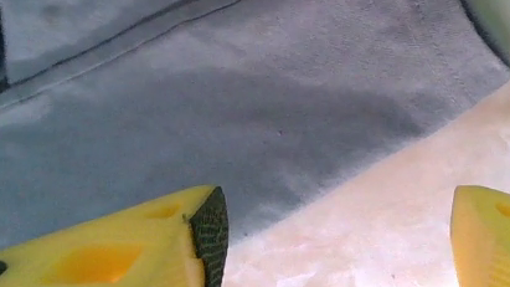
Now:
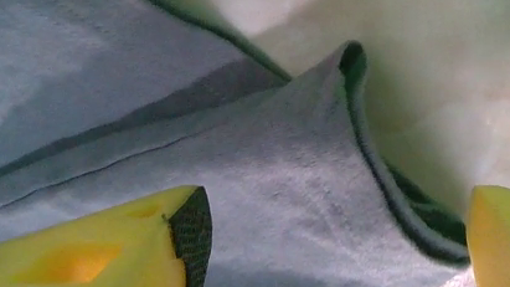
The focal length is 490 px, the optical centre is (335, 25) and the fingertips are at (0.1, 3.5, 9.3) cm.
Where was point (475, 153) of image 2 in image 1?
out of view
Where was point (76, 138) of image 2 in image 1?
out of view
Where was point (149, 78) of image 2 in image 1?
out of view
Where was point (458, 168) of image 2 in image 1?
[509, 11]
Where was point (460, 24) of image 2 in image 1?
out of view
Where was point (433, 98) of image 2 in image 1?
out of view
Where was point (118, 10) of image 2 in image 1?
out of view
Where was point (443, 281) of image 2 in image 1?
[498, 84]
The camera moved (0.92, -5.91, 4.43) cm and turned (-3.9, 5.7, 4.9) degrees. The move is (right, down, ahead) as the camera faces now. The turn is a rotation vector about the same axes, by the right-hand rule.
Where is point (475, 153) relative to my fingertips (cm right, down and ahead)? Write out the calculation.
Match in image 1: out of view, so can't triangulate
Estimated depth ≈ 12.7 cm
Right of the camera = (x - centre x) × depth / focal length = (475 - 335) × 12.7 / 490 = 3.6 cm
Down from the camera = (y - centre y) × depth / focal length = (153 - 25) × 12.7 / 490 = 3.3 cm
From the fingertips = (right, down, depth) - fingertips = (3.6, 3.3, 12.7) - (0.1, 3.5, 9.3) = (3.5, -0.2, 3.4) cm
Between the fingers? no
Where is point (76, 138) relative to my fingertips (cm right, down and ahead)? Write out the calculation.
Match in image 1: out of view, so can't triangulate
Estimated depth ≈ 15.1 cm
Right of the camera = (x - centre x) × depth / focal length = (76 - 335) × 15.1 / 490 = -8.0 cm
Down from the camera = (y - centre y) × depth / focal length = (138 - 25) × 15.1 / 490 = 3.5 cm
From the fingertips = (right, down, depth) - fingertips = (-8.0, 3.5, 15.1) - (0.1, 3.5, 9.3) = (-8.1, 0.0, 5.8) cm
Between the fingers? no
